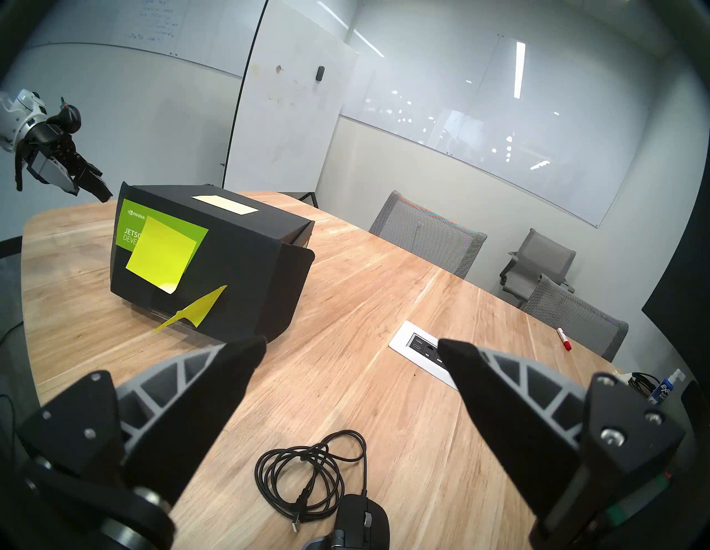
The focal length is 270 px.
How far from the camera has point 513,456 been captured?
0.213 ft

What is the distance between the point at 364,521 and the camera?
21.7 cm

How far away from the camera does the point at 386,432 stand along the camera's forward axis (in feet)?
1.155

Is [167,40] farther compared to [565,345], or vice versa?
[167,40]

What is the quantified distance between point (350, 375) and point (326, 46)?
104.88 inches

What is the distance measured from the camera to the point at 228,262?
12.78 inches

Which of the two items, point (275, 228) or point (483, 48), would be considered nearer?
point (275, 228)

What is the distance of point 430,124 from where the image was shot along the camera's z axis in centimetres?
243.5

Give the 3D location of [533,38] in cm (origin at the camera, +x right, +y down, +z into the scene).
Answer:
(158.7, -199.4, 183.2)

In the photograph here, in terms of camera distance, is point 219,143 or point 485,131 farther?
point 485,131

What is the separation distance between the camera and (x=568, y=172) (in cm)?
200.7

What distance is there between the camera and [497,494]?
1.003 feet

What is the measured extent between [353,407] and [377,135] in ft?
9.254

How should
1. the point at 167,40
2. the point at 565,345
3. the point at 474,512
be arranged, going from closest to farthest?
1. the point at 474,512
2. the point at 565,345
3. the point at 167,40

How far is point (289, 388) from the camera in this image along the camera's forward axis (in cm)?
36.2

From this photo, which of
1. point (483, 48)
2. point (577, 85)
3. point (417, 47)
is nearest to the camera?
point (577, 85)

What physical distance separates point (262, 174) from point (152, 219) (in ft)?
7.263

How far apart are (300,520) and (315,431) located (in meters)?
0.107

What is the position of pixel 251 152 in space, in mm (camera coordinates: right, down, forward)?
(-801, -932, 2088)

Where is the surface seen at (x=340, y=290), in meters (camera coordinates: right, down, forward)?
(-0.025, 0.052, 0.633)

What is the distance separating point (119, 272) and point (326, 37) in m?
2.591

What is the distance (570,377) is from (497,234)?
79.20 inches

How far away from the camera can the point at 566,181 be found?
6.657 ft
